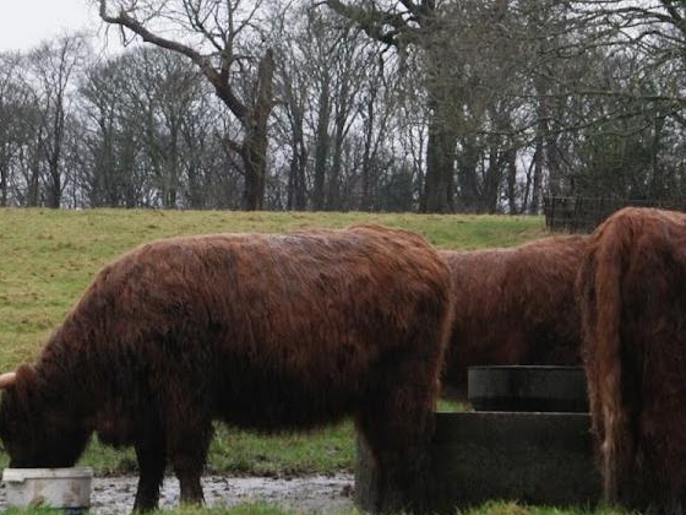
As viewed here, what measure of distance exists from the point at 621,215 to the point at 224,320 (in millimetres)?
2892

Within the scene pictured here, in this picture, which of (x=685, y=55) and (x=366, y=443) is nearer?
(x=366, y=443)

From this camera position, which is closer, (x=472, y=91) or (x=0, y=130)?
(x=472, y=91)

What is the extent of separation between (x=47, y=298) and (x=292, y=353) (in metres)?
15.7

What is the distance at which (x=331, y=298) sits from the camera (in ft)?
35.3

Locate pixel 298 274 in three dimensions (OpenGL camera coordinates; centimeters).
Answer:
(-34, -12, -1078)

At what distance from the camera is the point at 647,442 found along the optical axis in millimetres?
9616

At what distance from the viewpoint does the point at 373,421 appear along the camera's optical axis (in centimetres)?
1103

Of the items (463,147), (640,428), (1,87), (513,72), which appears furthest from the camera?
(1,87)

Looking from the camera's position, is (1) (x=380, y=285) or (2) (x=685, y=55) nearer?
(1) (x=380, y=285)

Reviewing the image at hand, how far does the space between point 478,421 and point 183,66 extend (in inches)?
1343

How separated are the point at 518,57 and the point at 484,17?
2210 mm

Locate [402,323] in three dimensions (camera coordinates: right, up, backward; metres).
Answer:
(0.45, -0.50, -11.03)

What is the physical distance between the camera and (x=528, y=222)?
3552 cm

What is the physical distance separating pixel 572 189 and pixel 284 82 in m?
9.89

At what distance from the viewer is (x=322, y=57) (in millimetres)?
36916

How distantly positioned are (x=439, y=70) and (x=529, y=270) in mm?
17439

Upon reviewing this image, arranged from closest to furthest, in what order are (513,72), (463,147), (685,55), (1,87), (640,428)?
(640,428), (685,55), (513,72), (463,147), (1,87)

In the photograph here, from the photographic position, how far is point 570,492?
411 inches

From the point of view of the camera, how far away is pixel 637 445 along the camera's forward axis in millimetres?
9707

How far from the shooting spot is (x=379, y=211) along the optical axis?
46.1m

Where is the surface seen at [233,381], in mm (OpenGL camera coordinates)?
(-808, -917, -10605)

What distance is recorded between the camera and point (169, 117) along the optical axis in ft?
154
